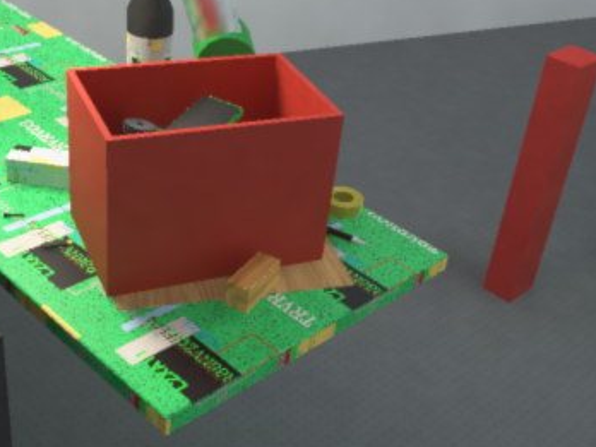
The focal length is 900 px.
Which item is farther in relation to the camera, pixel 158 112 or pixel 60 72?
pixel 60 72

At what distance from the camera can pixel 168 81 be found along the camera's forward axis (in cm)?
121.2

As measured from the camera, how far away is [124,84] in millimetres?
1187

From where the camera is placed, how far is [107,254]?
108.4 centimetres

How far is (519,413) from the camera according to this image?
7.722 feet

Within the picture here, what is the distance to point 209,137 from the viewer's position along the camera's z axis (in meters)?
1.057

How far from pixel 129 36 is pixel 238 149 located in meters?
0.480

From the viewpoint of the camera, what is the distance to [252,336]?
1090mm

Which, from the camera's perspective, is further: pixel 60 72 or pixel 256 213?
pixel 60 72

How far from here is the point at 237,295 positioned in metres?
1.116

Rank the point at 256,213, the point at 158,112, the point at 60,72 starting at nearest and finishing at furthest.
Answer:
the point at 256,213, the point at 158,112, the point at 60,72

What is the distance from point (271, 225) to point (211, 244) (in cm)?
8.3

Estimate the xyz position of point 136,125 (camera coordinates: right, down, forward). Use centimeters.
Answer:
(-21.0, -12.6, 116.6)

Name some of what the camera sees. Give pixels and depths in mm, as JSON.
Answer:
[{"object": "block", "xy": [252, 283], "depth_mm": 1117}]

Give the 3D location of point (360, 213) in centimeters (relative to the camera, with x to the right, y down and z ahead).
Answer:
(9.3, -1.5, 135.6)

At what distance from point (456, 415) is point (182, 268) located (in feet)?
4.498

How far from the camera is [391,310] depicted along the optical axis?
266.2 cm

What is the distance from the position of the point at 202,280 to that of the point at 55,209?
261 millimetres
